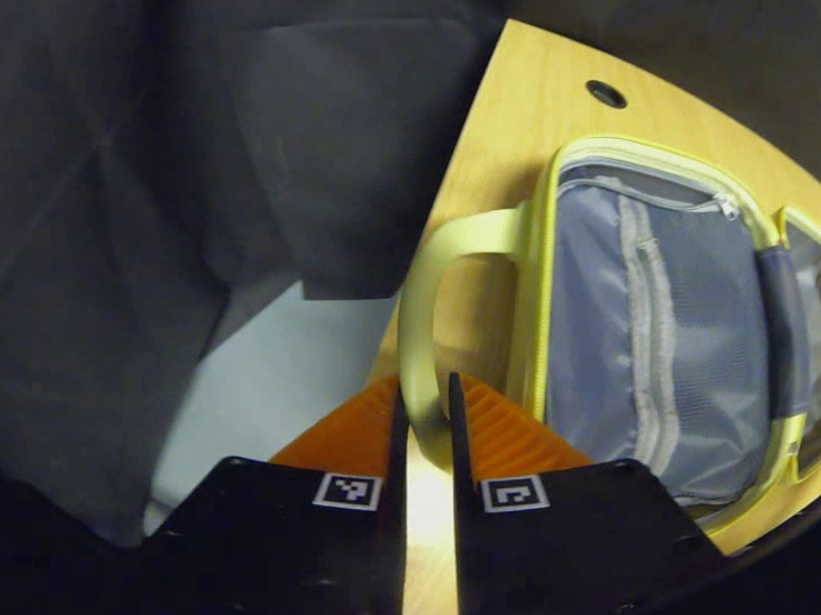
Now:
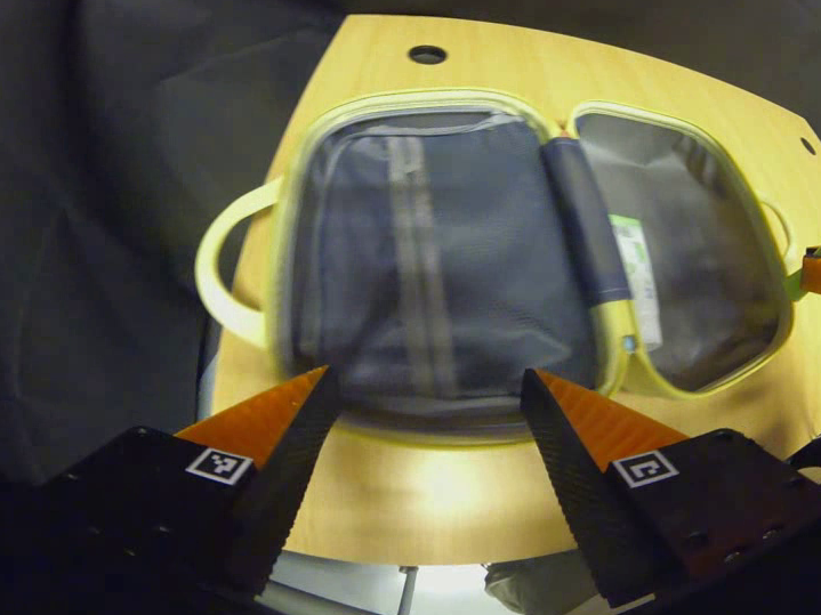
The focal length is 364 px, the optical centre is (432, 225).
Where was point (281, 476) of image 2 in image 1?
on the gripper
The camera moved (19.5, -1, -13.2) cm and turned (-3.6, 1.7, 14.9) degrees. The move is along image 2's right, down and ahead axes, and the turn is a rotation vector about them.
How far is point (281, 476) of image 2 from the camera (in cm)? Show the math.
In image 1: it moves with the camera, so can't triangulate
Depth ≈ 7.1 cm
